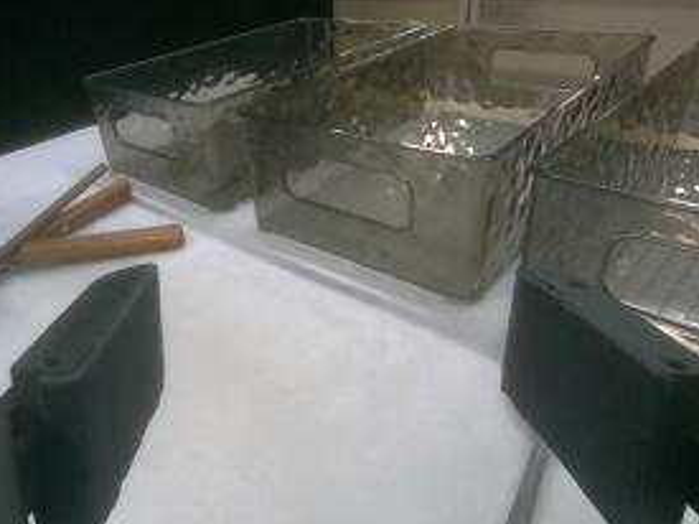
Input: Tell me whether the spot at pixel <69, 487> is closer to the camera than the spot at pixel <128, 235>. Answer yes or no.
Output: Yes.
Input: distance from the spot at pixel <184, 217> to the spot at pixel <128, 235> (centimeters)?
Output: 5
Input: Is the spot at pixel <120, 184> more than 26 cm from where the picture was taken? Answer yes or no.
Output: Yes.
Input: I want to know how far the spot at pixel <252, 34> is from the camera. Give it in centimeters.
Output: 53
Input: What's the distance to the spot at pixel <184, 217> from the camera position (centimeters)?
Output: 37
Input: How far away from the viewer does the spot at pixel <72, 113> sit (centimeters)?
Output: 64
